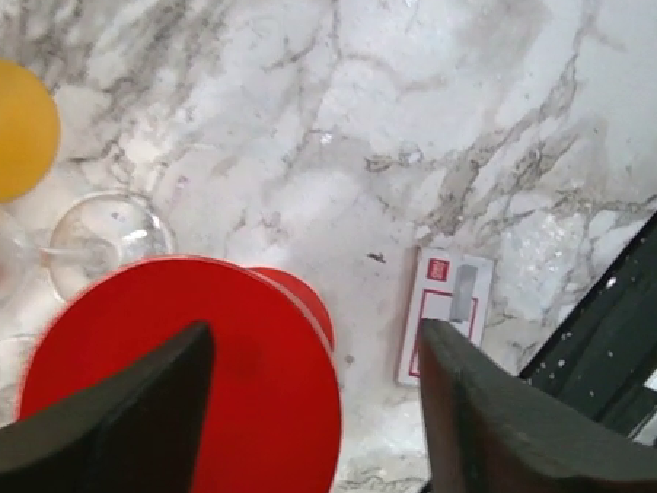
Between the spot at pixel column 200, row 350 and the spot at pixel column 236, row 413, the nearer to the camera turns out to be the spot at pixel column 200, row 350.
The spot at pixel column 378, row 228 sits 12.6 in from the camera.
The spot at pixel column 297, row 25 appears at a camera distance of 12.8 in.
